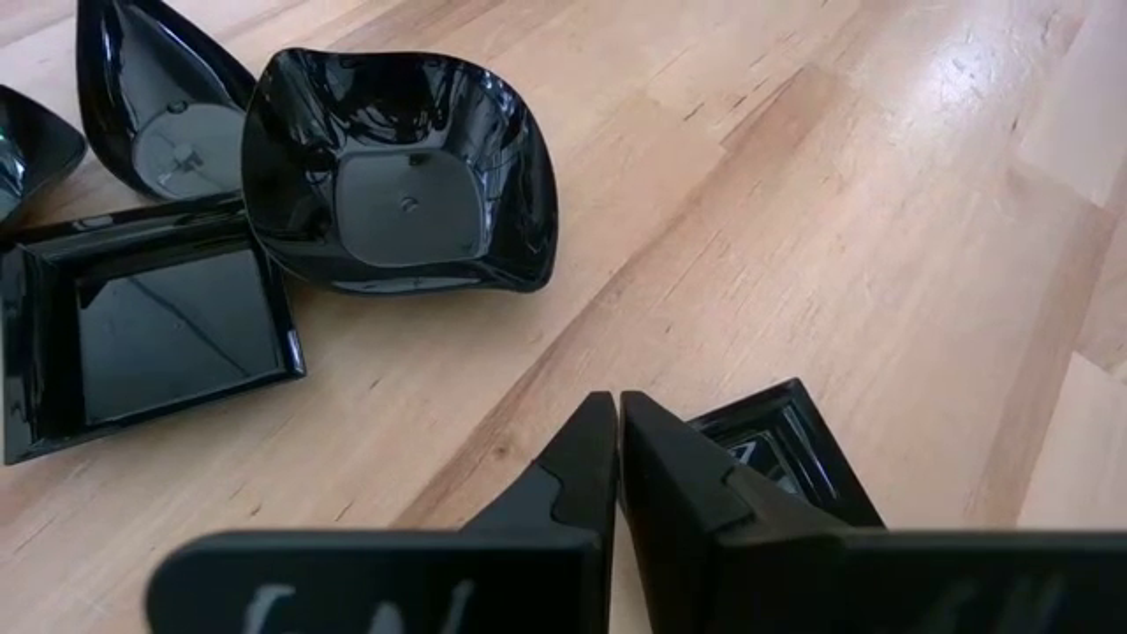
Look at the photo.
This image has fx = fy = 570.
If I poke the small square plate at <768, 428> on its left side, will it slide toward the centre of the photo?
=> no
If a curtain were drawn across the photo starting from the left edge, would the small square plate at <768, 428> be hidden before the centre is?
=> no
